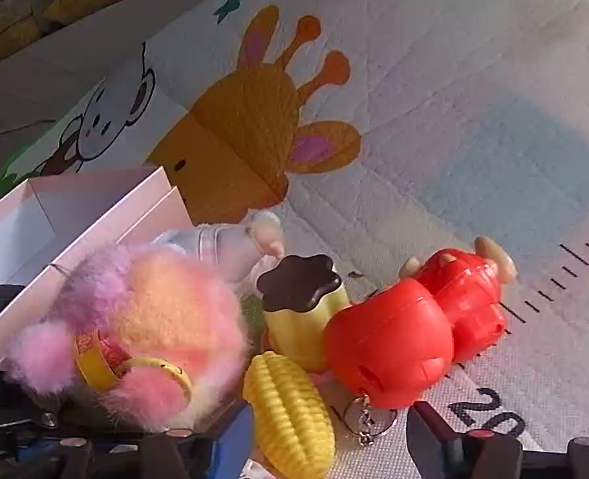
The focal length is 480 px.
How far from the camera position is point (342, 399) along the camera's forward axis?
20.2 centimetres

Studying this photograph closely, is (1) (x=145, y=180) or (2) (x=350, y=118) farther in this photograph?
(2) (x=350, y=118)

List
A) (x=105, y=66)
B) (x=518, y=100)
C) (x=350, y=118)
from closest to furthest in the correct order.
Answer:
(x=518, y=100), (x=350, y=118), (x=105, y=66)

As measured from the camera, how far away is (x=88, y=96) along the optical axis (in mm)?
698

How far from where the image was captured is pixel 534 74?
265 millimetres

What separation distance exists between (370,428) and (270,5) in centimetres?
37.0

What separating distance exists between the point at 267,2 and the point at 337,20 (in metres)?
0.099

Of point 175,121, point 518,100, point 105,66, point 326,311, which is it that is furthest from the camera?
point 105,66

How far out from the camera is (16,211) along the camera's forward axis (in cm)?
40.0

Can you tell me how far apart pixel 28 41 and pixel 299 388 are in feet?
5.695

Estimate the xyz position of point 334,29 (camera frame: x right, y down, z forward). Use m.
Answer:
(0.028, -0.163, 0.349)

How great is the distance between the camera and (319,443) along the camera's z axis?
0.532 feet

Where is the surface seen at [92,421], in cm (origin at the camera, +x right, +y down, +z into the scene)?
(-7.8, 6.6, 16.2)

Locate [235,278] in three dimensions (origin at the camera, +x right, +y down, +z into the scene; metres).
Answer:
(-0.028, 0.018, 0.228)

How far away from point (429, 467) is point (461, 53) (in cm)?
27.4

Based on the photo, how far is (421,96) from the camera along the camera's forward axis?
30.8 cm

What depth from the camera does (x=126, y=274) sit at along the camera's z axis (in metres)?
0.183

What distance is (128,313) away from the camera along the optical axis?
0.170 m

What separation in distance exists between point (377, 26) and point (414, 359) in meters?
0.255

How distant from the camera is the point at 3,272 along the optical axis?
0.390m

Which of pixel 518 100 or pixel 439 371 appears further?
pixel 518 100

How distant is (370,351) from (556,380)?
0.087m

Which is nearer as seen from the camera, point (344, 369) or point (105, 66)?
point (344, 369)
